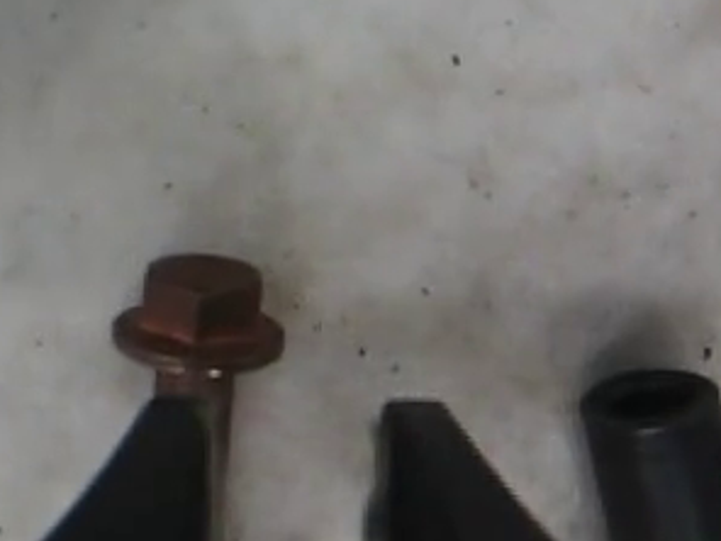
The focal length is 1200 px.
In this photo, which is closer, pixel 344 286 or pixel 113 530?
pixel 113 530

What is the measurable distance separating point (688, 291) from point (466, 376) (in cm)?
3.4

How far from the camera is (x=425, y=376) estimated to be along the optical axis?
16.3cm

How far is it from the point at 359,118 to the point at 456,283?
0.03 m

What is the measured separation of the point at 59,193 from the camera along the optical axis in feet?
0.47

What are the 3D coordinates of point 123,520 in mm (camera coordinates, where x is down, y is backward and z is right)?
(18, -91, -18)

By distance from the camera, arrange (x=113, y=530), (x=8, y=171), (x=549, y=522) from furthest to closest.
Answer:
1. (x=549, y=522)
2. (x=8, y=171)
3. (x=113, y=530)

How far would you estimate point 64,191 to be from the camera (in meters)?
0.14

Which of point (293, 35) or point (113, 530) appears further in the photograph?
point (293, 35)

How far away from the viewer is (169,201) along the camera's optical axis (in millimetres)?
148

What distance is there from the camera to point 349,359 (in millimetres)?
159

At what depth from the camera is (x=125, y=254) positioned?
148mm

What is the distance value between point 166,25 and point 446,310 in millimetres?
53

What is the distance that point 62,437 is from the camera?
0.15 m

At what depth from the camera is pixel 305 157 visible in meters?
0.15

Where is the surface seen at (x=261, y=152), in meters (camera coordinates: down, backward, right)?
(-0.015, -0.150, -0.012)

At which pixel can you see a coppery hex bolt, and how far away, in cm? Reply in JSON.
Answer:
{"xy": [200, 318], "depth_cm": 13.6}

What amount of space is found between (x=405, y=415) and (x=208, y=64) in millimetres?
56
